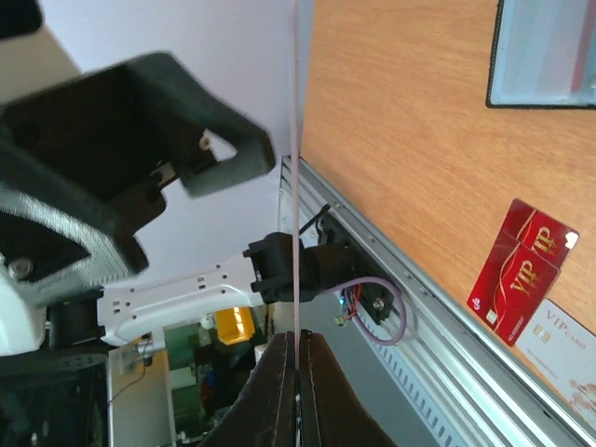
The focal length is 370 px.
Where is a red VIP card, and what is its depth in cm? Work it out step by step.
Location: (516, 278)
Edge pixels: (482, 272), (536, 307)
Size in the image = √((536 − 482)² + (307 − 272)²) = 64 px
Actual size ≈ 5.1 cm
Depth = focal length × actual size / size in the image = 370 × 5.1 / 64 = 29.5 cm
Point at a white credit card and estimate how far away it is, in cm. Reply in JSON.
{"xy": [560, 346], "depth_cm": 26.5}
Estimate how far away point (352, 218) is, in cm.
52.8
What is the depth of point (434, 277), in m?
0.384
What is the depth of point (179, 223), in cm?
75.2
